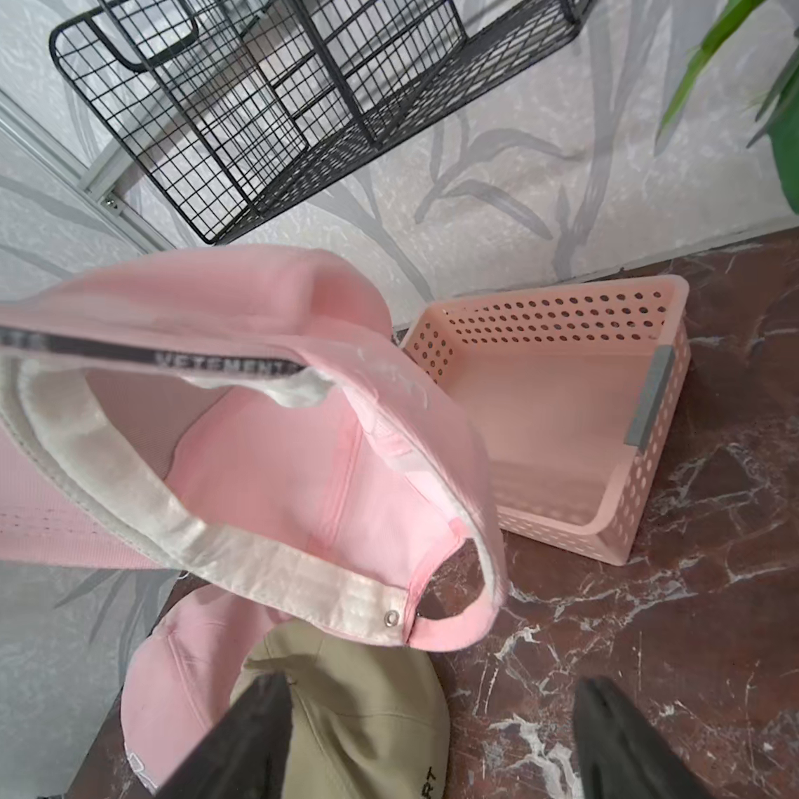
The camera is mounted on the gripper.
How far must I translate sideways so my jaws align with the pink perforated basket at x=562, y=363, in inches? Right: 5.4 inches.
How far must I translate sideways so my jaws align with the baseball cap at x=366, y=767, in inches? Left: 1.7 inches.
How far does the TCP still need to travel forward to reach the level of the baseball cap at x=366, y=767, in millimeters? 128 millimeters.
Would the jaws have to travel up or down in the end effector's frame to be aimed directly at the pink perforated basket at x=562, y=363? Down.
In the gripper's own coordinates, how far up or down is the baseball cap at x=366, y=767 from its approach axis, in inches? Down: 9.9 inches.
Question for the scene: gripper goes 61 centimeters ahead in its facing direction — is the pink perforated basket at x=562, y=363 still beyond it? No.
